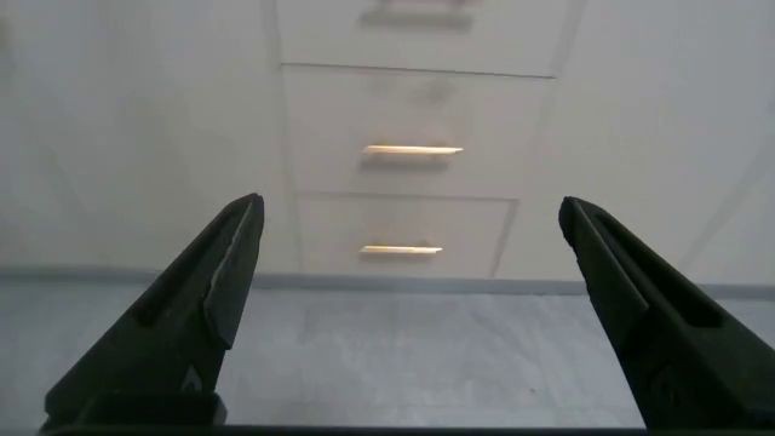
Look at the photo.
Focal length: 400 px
real length of the bottom drawer ... 39.2 centimeters
measured distance the gold handle at 369,248 to the bottom drawer at 348,222 ... 8.0 centimeters
